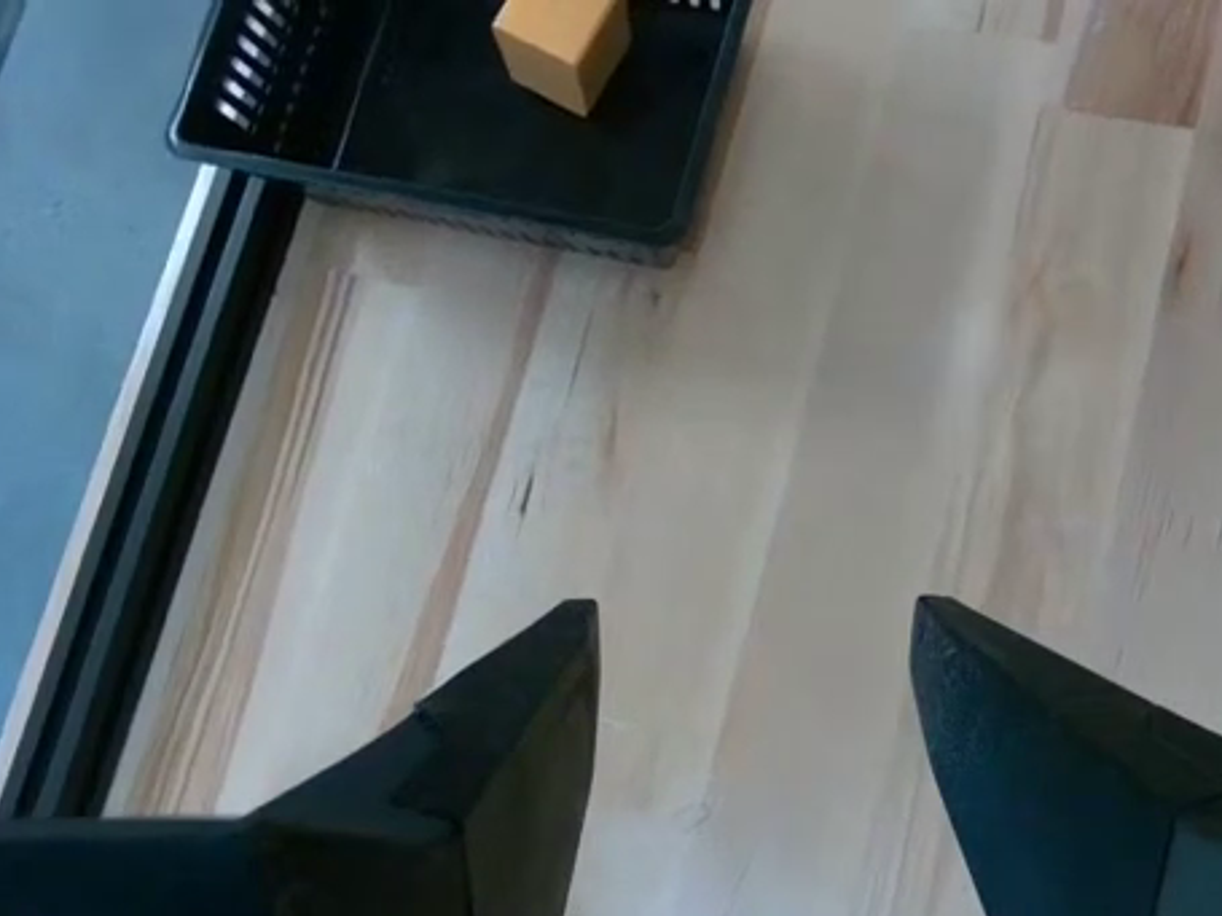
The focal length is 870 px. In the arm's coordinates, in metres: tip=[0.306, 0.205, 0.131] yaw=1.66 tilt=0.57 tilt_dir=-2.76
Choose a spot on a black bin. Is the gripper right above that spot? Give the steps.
Black bin: at (468, 122)
Spot straight below the gripper: (817, 652)
Error right in the picture ≈ -0.110 m
Error up in the picture ≈ 0.174 m
Picture right, in the arm's axes = (cos(yaw), sin(yaw)) = (cos(1.66), sin(1.66)) = (-0.089, 0.996)
Picture up, in the arm's axes = (-sin(yaw), cos(yaw)) = (-0.996, -0.089)
Move = error right * picture right + error up * picture up = -0.110 * (-0.089, 0.996) + 0.174 * (-0.996, -0.089) = (-0.164, -0.125) m
Target = tip + move = (0.306, 0.205) + (-0.164, -0.125) = (0.142, 0.080) m
Distance to move = sqrt((-0.164)^2 + (-0.125)^2) = 0.206 m
Lined up (within 0.02 m)? 0.206 >= 0.02, so no
